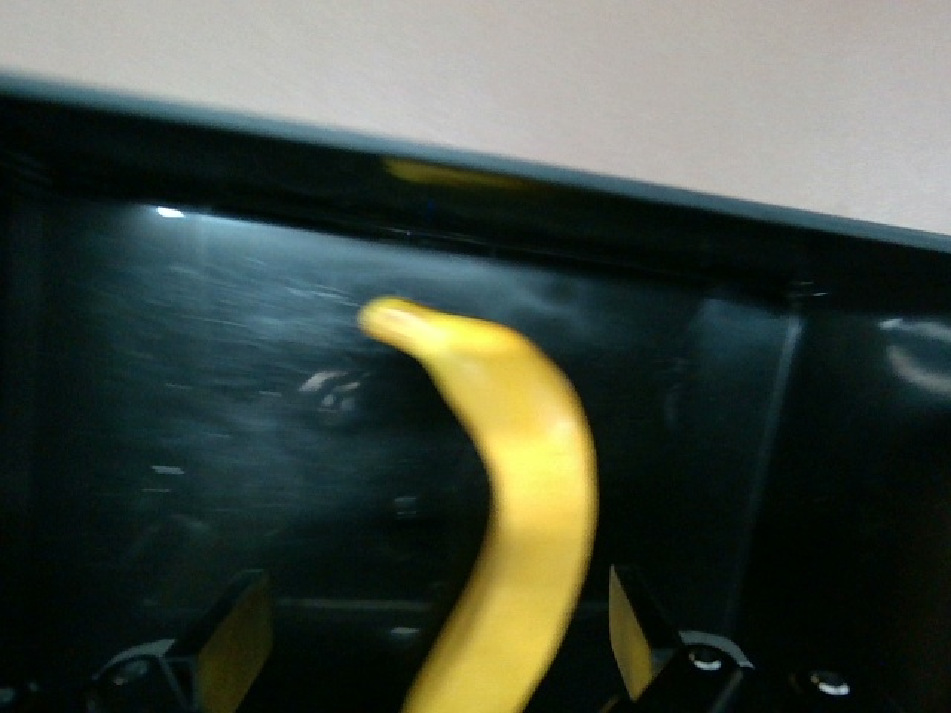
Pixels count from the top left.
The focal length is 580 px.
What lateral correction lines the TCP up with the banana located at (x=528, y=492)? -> Right by 27 millimetres.
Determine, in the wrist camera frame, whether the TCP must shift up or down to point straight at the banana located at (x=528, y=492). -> Up.
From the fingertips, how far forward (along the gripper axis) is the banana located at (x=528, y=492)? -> 43 millimetres.
